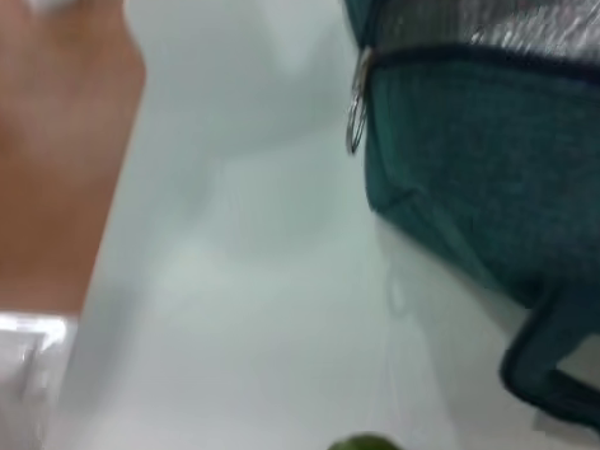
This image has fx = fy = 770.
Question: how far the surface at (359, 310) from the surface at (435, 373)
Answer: Approximately 3.9 centimetres

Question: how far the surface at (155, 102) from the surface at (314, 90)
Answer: Approximately 7.6 centimetres

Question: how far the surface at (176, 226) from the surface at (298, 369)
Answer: Approximately 8.8 centimetres

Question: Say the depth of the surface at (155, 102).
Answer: Approximately 37.1 centimetres

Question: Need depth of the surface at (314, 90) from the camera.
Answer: Approximately 36.9 centimetres

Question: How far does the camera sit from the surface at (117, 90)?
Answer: Approximately 138.7 centimetres

